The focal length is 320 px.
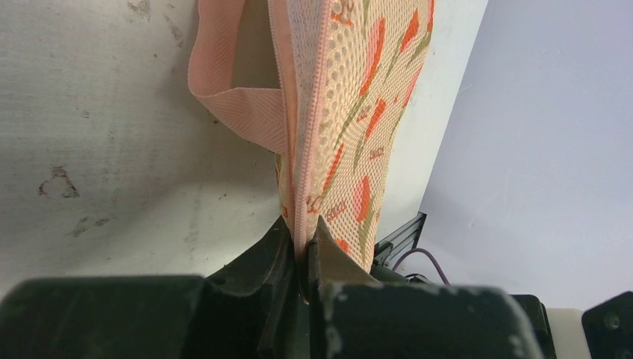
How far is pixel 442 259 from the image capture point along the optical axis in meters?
0.705

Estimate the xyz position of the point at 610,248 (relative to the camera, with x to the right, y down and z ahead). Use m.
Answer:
(0.510, 0.112, 0.550)

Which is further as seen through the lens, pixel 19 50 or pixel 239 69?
pixel 239 69

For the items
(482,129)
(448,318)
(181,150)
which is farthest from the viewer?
(482,129)

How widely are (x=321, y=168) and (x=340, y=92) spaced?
3.3 centimetres

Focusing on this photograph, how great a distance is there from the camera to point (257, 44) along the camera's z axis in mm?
169

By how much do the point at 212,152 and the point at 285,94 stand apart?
8.1 centimetres

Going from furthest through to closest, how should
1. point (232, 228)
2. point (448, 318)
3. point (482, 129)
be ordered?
point (482, 129) → point (232, 228) → point (448, 318)

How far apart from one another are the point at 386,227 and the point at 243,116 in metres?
0.417

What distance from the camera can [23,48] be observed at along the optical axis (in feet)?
0.322

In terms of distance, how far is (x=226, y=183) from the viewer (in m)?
0.190

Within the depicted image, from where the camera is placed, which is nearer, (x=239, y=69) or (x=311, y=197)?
(x=311, y=197)

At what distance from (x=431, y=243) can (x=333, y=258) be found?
2.237ft

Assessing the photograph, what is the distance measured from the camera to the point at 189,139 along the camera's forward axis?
0.159 metres

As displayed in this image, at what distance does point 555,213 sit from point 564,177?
67 mm

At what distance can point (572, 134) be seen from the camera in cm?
56.0

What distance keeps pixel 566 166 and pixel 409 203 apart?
28.8cm

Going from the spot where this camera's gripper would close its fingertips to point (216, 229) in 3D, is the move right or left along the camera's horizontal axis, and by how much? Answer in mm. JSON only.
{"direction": "left", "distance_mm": 54}

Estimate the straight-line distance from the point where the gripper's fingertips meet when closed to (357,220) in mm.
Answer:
53

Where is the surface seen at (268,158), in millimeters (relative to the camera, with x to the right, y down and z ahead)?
(-31, -17, 213)

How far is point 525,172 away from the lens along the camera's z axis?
60.4 cm

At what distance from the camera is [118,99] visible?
0.125 m

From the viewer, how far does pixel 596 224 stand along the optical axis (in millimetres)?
556

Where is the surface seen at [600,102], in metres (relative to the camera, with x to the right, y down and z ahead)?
(0.481, -0.137, 0.537)

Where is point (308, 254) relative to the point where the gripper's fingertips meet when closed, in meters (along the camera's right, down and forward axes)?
(0.003, 0.005, -0.050)

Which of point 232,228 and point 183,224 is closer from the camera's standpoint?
point 183,224

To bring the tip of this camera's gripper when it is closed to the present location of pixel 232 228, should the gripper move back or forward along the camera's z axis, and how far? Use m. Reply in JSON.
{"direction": "forward", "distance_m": 0.058}
